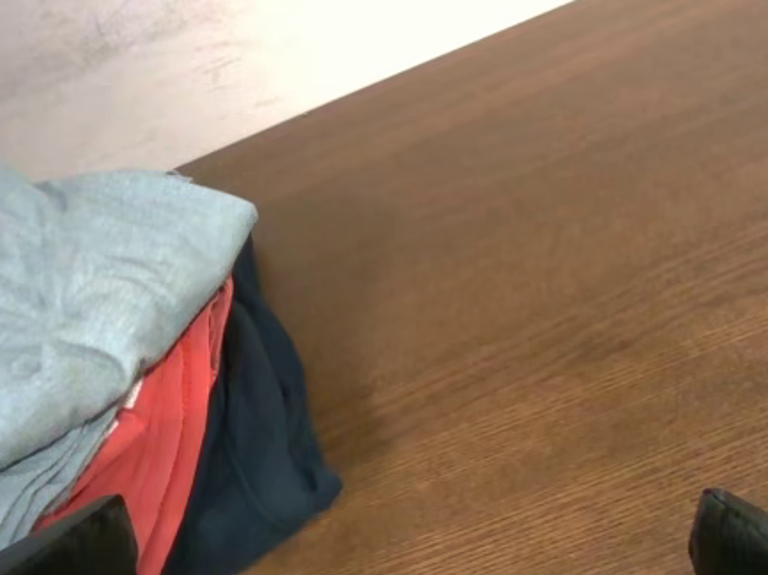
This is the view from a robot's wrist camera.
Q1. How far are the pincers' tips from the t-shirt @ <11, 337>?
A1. 0.201 meters

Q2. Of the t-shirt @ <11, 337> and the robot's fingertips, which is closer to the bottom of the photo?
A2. the robot's fingertips

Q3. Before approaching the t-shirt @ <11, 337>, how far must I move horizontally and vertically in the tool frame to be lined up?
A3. 0.156 meters to the left / 0.031 meters down

